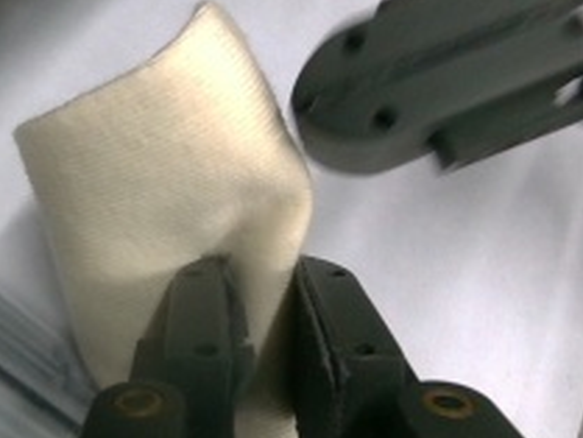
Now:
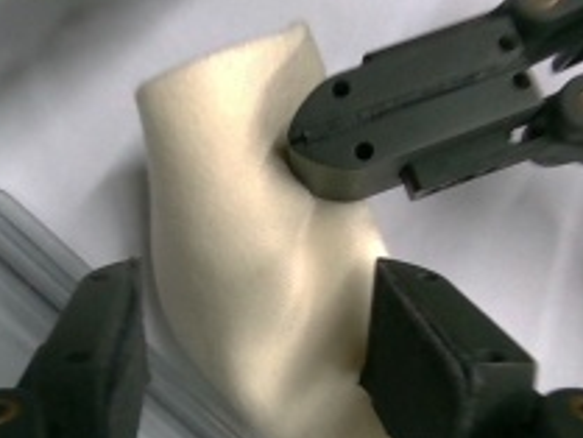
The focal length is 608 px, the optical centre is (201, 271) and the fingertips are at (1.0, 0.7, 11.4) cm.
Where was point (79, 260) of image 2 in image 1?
out of view
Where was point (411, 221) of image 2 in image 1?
[403, 214]
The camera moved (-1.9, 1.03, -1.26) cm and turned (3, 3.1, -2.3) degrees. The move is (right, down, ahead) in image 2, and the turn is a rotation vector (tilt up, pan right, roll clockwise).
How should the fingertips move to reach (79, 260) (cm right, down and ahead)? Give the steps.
Match in image 1: out of view, so can't triangulate
Estimated depth ≈ 11.9 cm
Right of the camera = (x − centre x) × depth ÷ focal length = (79 − 201) × 11.9 ÷ 608 = -2.4 cm
Down from the camera = (y − centre y) × depth ÷ focal length = (260 − 271) × 11.9 ÷ 608 = -0.2 cm
From the fingertips = (right, down, depth) − fingertips = (-2.4, -0.2, 11.9) − (1.0, 0.7, 11.4) = (-3.4, -0.9, 0.5) cm
Is that point where the fingertips would close? maybe
